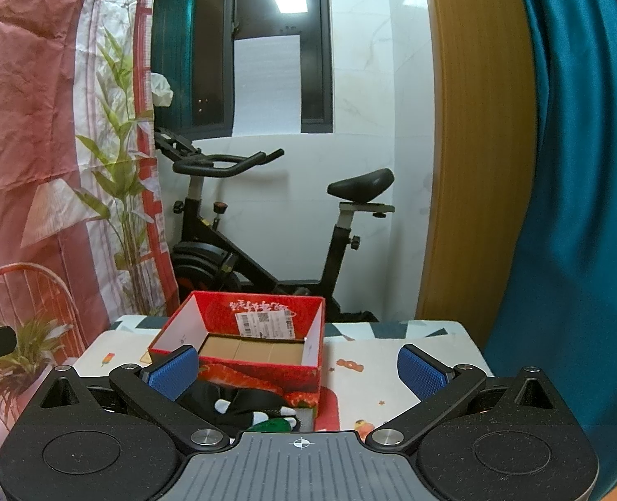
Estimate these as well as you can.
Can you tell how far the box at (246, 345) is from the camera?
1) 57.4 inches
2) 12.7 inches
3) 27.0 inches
3

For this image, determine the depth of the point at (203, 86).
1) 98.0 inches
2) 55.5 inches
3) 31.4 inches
2

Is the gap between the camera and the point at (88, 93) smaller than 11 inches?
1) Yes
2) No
2

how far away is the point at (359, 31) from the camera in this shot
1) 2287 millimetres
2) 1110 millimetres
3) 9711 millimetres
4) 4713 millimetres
2

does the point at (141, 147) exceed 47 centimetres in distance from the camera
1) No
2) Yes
2

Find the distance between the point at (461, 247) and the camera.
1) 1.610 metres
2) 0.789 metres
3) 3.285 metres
2

